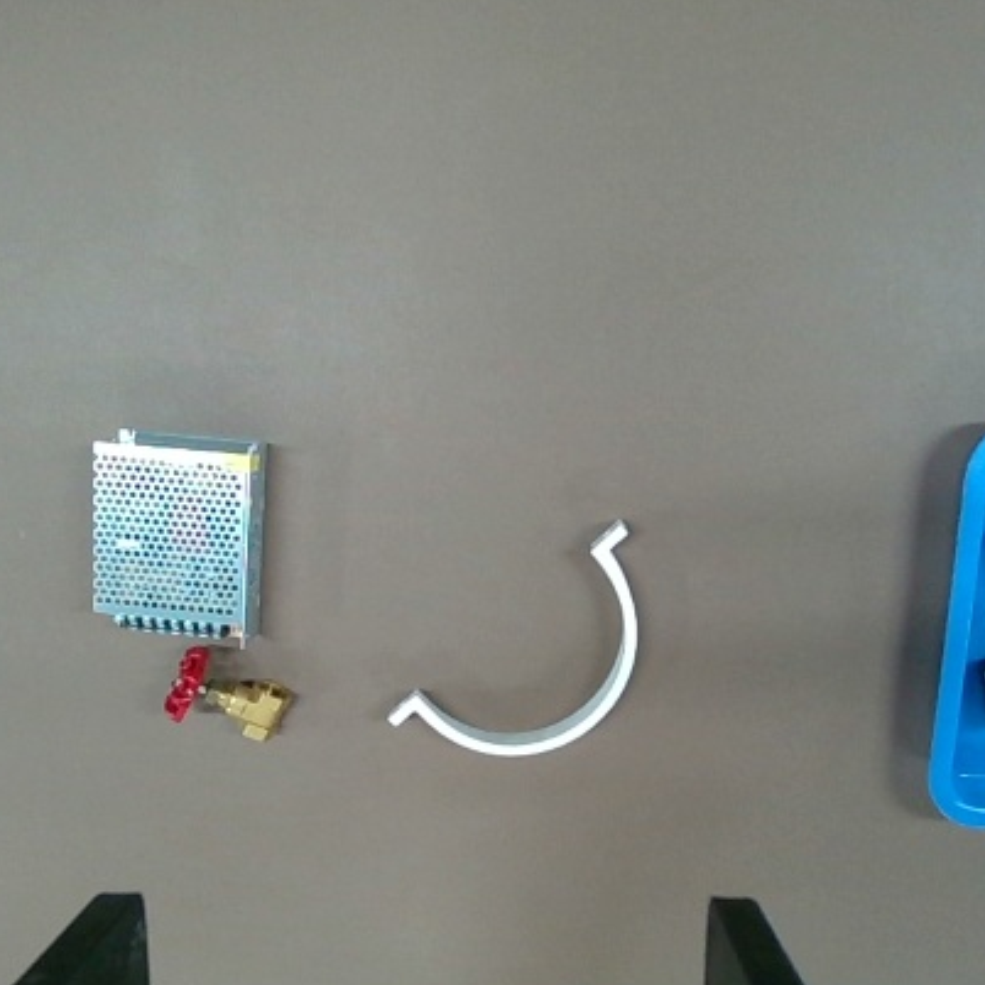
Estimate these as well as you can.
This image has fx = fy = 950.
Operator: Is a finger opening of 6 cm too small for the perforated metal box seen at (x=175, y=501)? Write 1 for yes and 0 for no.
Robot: 1
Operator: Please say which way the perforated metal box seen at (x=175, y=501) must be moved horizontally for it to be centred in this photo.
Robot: right
